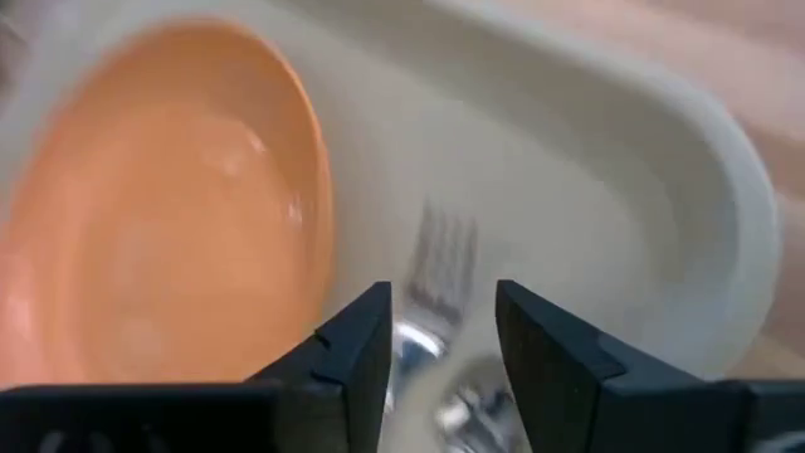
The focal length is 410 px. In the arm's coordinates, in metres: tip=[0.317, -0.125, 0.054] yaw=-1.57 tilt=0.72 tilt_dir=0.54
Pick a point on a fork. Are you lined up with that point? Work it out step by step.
Fork: pixel (435, 262)
Where the gripper would land if it went straight down: (499, 308)
Error right in the picture ≈ -0.026 m
Error up in the picture ≈ 0.020 m
Picture right, in the arm's axes = (cos(yaw), sin(yaw)) = (cos(-1.57), sin(-1.57)) = (0.001, -1.000)
Picture up, in the arm's axes = (-sin(yaw), cos(yaw)) = (1.000, 0.001)
Move = error right * picture right + error up * picture up = -0.026 * (0.001, -1.000) + 0.020 * (1.000, 0.001) = (0.020, 0.026) m
Goal = tip + move = (0.317, -0.125) + (0.020, 0.026) = (0.337, -0.099) m
Length of the move = sqrt(0.020^2 + 0.026^2) = 0.033 m
Lined up (within 0.02 m)? 0.033 >= 0.02, so no
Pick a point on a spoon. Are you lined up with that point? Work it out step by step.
Spoon: pixel (486, 404)
Where the gripper would land if it went straight down: (499, 308)
Error right in the picture ≈ -0.007 m
Error up in the picture ≈ -0.037 m
Picture right, in the arm's axes = (cos(yaw), sin(yaw)) = (cos(-1.57), sin(-1.57)) = (0.001, -1.000)
Picture up, in the arm's axes = (-sin(yaw), cos(yaw)) = (1.000, 0.001)
Move = error right * picture right + error up * picture up = -0.007 * (0.001, -1.000) + (-0.037) * (1.000, 0.001) = (-0.037, 0.007) m
Goal = tip + move = (0.317, -0.125) + (-0.037, 0.007) = (0.280, -0.118) m
Length of the move = sqrt((-0.037)^2 + 0.007^2) = 0.038 m
Lined up (within 0.02 m)? 0.038 >= 0.02, so no
